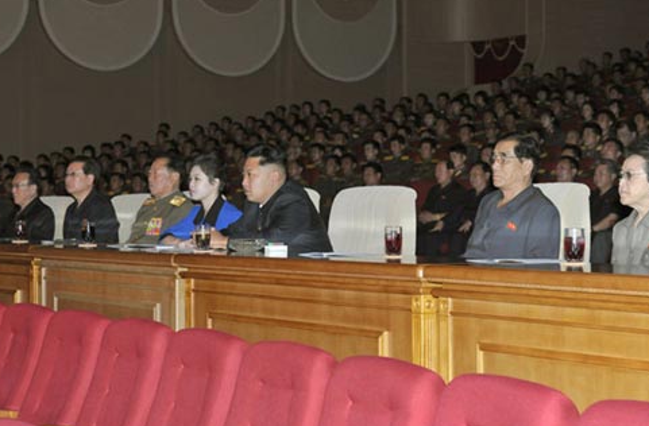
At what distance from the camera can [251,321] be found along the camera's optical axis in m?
3.58

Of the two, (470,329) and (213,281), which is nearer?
(470,329)

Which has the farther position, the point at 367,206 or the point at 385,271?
the point at 367,206

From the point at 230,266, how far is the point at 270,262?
248 millimetres

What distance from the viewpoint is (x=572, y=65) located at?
14.9m

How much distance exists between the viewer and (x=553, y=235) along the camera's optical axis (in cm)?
421

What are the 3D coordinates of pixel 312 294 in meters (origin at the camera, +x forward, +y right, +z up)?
(3.32, -0.03, -0.23)

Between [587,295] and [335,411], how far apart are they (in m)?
0.66

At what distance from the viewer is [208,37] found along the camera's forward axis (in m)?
14.4

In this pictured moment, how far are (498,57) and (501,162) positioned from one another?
1149 cm

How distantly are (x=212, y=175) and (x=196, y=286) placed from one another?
151 cm

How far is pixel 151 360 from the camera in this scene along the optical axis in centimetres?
283

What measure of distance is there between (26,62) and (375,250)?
990 cm

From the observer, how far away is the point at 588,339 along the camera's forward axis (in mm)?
2552

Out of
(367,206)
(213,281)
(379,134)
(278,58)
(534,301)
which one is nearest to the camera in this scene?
(534,301)

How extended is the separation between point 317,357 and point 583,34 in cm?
1349

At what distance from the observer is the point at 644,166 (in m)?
3.65

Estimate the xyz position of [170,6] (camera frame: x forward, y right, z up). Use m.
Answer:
(14.29, -1.86, 2.50)

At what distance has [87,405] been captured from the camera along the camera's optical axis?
2.99 meters

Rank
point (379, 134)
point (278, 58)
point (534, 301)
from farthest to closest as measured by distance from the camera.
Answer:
point (278, 58)
point (379, 134)
point (534, 301)

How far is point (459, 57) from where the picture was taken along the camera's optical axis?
16090 millimetres

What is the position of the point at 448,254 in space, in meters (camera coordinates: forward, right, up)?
(8.25, 0.86, -0.28)
